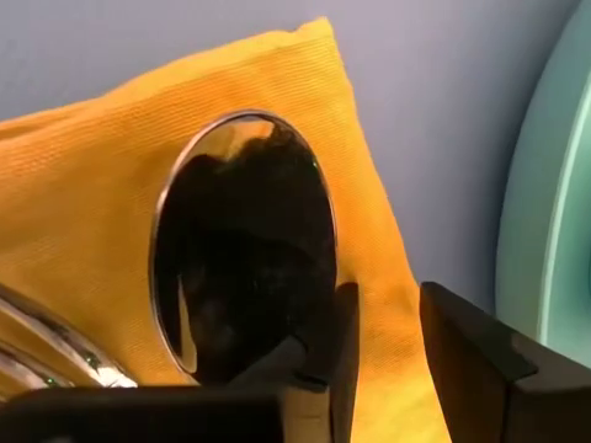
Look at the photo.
Prompt: Suppose a robot drags the fork @ <6, 361> a little to the right. Relative to the image, is that toward the centre or away from the centre?
1) away from the centre 2) toward the centre
Response: 2)

Prompt: Using the usual image convention with the origin at the top-left corner, which has a greater row index: the spoon @ <246, 246> or the fork @ <6, 361>?
1) the fork 2) the spoon
Response: 1)

Prompt: Which side of the spoon @ <246, 246>, right or left from the camera's view, is nearer to the fork @ <6, 361> for a hand to reach in?
1) left 2) right
Response: 1)

Prompt: If a horizontal line sweeps up the photo from its bottom edge, which would it touch first, the spoon @ <246, 246> or the fork @ <6, 361>?
1) the spoon 2) the fork
Response: 2)

